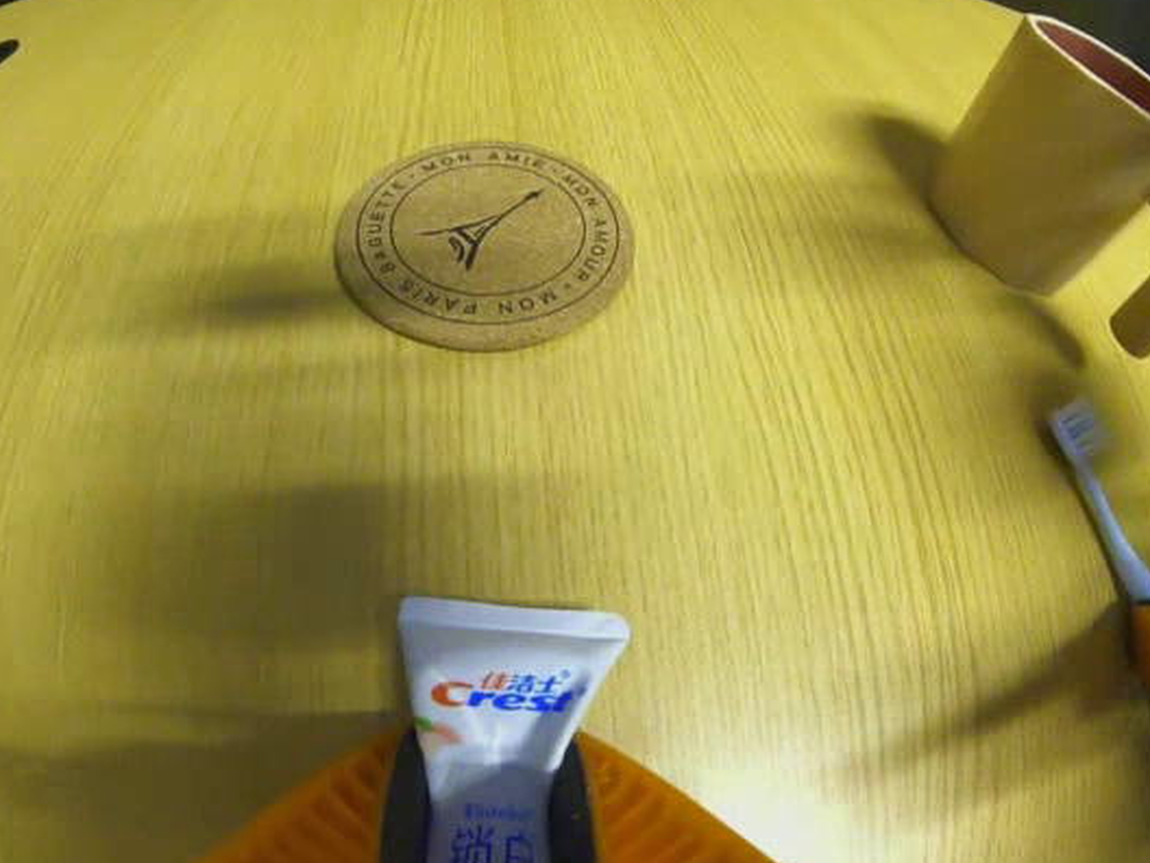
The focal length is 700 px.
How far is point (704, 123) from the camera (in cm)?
22.1
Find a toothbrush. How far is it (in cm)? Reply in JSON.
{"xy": [1077, 423], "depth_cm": 16.6}
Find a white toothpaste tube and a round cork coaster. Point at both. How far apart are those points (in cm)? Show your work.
White toothpaste tube: pixel (506, 663), depth ≈ 12.9 cm
Round cork coaster: pixel (486, 238), depth ≈ 19.1 cm
Gap in the image plane ≈ 11.6 cm
Depth gap = 19.1 - 12.9 = 6.2 cm
Straight-line distance = √(gap in the image plane² + depth gap²) = √(11.6² + 6.2²) = 13.2 cm
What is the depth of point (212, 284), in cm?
18.4
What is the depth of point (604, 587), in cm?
14.8
